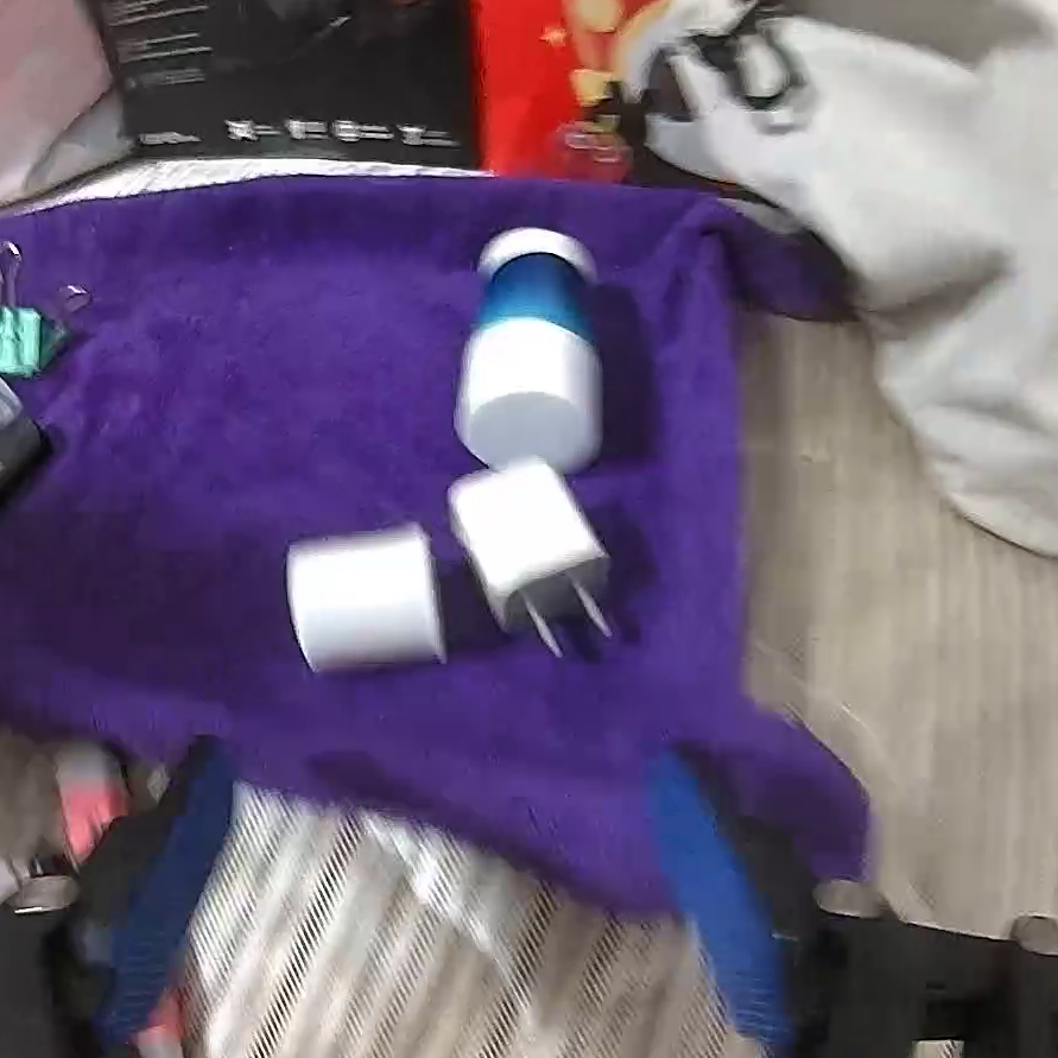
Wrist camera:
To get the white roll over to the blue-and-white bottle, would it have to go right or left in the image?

right

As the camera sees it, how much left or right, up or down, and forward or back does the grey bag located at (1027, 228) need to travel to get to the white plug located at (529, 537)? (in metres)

0.119 left, 0.074 down, 0.046 forward

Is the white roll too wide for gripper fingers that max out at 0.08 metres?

no

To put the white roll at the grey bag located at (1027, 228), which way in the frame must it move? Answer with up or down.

up

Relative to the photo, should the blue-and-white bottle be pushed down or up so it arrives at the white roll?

down

